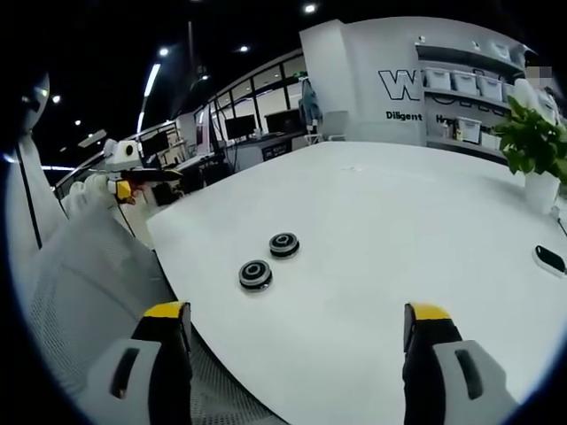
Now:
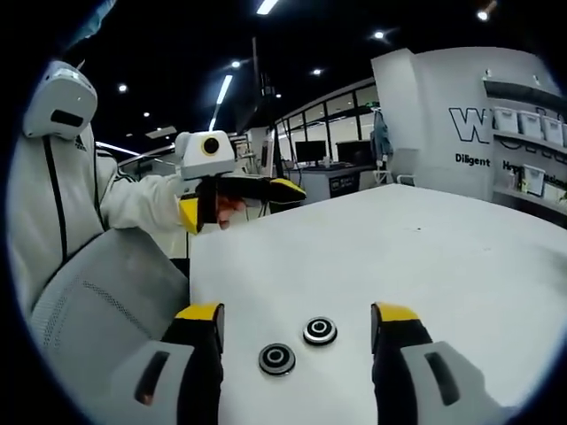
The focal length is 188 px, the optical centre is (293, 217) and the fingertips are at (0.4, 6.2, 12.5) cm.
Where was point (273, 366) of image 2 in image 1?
[252, 279]
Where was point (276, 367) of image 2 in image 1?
[255, 279]
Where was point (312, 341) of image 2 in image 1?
[279, 251]
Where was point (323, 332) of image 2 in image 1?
[286, 242]
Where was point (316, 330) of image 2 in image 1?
[280, 242]
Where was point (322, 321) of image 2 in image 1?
[285, 235]
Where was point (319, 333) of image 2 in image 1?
[282, 243]
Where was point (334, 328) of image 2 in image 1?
[295, 240]
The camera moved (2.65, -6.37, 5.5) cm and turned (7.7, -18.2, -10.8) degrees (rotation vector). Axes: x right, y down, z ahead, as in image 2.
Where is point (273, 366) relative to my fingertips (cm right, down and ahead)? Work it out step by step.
In image 1: (252, 279)
Lens distortion: too large to triangulate
Depth by eye ≈ 15.6 cm
Right of the camera ≈ -2.2 cm
Down from the camera ≈ 16.4 cm
From the fingertips = (right, down, depth) - fingertips = (-2.2, 16.4, 15.6) - (0.4, 6.2, 12.5) = (-2.6, 10.2, 3.1) cm
Between the fingers? no
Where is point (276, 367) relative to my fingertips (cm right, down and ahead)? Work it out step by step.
In image 1: (255, 279)
Lens distortion: too large to triangulate
Depth by eye ≈ 15.5 cm
Right of the camera ≈ -1.8 cm
Down from the camera ≈ 16.4 cm
From the fingertips = (right, down, depth) - fingertips = (-1.8, 16.4, 15.5) - (0.4, 6.2, 12.5) = (-2.2, 10.2, 3.0) cm
Between the fingers? no
